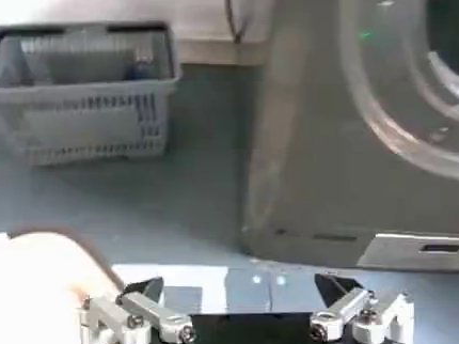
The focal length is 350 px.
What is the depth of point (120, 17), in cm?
109.7
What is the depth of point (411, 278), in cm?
70.0
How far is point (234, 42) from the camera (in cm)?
114.3
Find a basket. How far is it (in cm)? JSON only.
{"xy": [111, 88], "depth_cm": 68.1}
